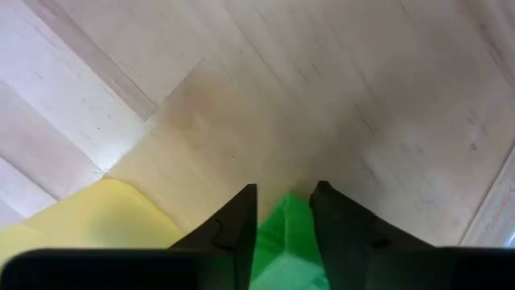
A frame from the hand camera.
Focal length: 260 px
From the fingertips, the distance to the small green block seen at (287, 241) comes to 0.9 inches.
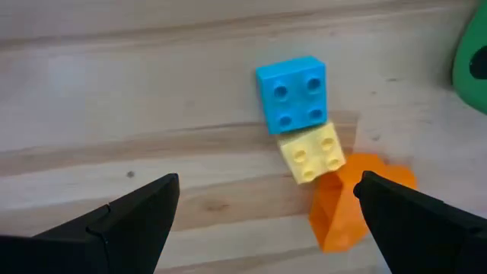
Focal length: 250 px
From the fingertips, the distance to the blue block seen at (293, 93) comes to 1.8 inches.
